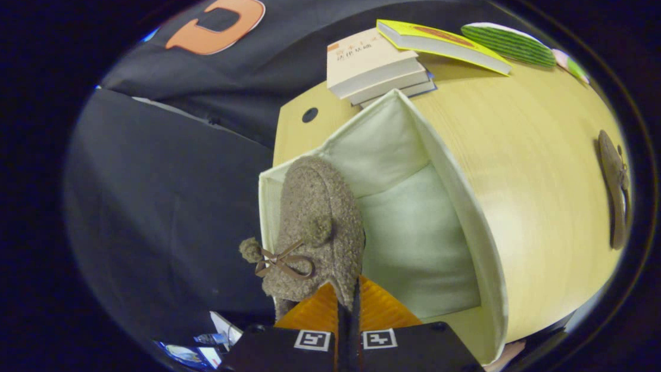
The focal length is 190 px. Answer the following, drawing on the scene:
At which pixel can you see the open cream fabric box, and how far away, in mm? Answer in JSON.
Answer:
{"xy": [418, 232], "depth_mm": 259}

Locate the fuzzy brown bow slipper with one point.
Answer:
(310, 220)

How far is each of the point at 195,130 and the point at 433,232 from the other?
91.6cm

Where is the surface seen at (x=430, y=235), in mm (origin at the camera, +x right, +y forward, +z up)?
(143, 247, -79)

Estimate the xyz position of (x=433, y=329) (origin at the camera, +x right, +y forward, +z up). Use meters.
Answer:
(0.043, 0.051, -0.069)

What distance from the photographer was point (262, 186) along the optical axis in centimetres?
22.3

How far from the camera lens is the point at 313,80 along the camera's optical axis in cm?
59.3

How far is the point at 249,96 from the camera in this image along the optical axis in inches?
24.96

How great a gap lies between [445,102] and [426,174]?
17.6 centimetres

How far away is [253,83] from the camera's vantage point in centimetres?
57.6

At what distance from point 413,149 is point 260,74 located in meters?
0.612

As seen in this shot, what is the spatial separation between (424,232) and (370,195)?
0.115 meters

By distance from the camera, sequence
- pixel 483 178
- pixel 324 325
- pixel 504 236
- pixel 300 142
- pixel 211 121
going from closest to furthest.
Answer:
pixel 324 325 → pixel 504 236 → pixel 483 178 → pixel 300 142 → pixel 211 121

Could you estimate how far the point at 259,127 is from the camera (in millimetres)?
819

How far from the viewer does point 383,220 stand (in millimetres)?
301

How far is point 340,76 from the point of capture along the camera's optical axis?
11.82 inches

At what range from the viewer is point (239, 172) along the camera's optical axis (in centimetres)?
82.4

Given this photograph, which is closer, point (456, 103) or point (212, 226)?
point (456, 103)

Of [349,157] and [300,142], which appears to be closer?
[349,157]
